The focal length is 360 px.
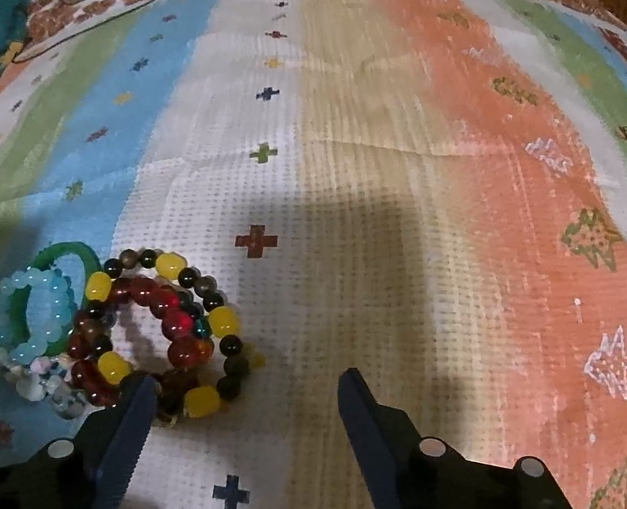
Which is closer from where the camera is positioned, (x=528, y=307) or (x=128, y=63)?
(x=528, y=307)

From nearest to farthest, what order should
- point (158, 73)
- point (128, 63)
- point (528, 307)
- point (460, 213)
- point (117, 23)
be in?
1. point (528, 307)
2. point (460, 213)
3. point (158, 73)
4. point (128, 63)
5. point (117, 23)

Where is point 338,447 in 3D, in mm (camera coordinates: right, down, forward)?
(12, 73, 124)

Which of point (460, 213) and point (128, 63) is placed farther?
point (128, 63)

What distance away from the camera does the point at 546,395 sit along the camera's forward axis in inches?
5.09

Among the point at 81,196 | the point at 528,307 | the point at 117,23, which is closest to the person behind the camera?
the point at 528,307

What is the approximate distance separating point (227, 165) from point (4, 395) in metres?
0.192

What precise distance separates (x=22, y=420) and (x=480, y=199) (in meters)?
0.275

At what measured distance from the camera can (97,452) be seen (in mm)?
61

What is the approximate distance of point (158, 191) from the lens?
198 mm

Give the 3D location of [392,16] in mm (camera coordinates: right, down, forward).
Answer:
(91, -245, 309)

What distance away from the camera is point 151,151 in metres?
0.219

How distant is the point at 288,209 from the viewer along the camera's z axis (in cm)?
18.2

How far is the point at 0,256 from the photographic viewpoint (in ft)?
0.626

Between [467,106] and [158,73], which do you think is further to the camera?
[158,73]

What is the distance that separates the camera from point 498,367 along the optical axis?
137mm

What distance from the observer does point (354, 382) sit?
0.100 metres

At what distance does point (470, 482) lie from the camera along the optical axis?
6.3 cm

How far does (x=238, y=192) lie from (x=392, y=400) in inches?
5.08

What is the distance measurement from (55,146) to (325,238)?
0.254 meters

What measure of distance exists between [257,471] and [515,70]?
1.143 feet

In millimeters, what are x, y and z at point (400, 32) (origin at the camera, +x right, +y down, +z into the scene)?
(89, -208, 287)

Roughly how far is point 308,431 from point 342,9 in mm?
388
